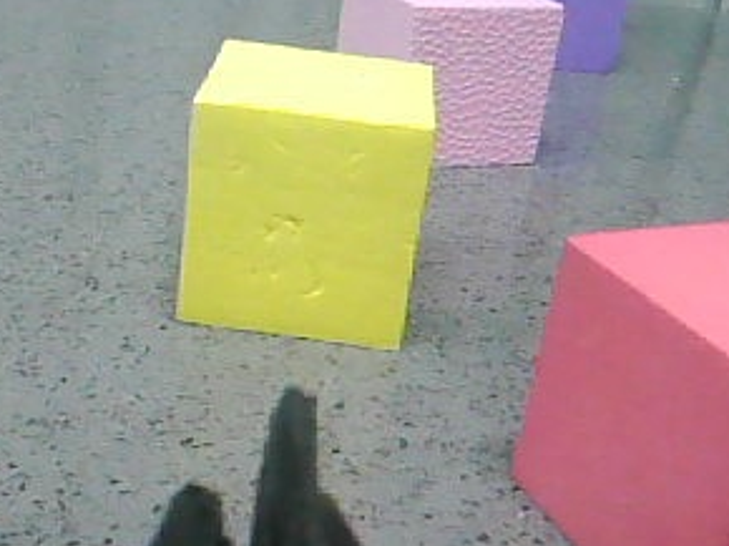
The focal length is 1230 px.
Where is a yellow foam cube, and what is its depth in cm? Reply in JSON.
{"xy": [310, 142], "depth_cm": 30.2}
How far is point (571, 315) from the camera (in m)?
0.250
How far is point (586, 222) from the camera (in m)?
0.421
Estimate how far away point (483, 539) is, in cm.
25.5
